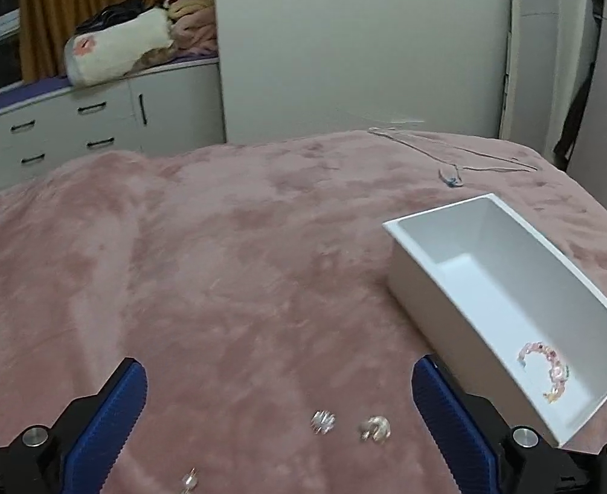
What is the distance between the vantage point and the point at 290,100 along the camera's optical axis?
47.38 inches

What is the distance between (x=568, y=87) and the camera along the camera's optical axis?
1.432m

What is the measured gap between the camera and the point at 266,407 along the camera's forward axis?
1.030 ft

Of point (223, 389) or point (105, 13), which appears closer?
point (223, 389)

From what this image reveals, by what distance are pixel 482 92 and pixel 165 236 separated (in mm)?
1499

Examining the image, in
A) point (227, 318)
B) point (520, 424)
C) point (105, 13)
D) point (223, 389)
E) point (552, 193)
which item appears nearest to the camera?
point (520, 424)

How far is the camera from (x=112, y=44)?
1138mm

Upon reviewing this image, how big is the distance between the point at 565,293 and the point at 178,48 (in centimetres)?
149.0

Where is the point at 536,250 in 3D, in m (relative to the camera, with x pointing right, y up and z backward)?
(0.283, -0.001, -0.386)

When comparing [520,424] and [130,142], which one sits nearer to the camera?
[520,424]

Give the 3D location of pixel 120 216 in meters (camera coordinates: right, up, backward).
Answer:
(-0.271, 0.048, -0.503)

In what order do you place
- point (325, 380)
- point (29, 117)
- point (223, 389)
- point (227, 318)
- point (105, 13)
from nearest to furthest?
point (223, 389) < point (325, 380) < point (227, 318) < point (105, 13) < point (29, 117)

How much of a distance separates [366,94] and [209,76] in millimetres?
619

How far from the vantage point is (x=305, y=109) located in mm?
1237

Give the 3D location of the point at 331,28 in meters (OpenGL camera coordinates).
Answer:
(0.104, 0.726, -1.082)

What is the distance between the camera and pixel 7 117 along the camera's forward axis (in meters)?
1.173

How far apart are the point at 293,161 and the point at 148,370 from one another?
47.7cm

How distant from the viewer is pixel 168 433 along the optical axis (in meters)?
0.274

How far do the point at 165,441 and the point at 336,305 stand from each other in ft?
0.780

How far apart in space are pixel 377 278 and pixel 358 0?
105.2 cm

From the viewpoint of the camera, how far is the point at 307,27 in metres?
1.057

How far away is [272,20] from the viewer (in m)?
1.011
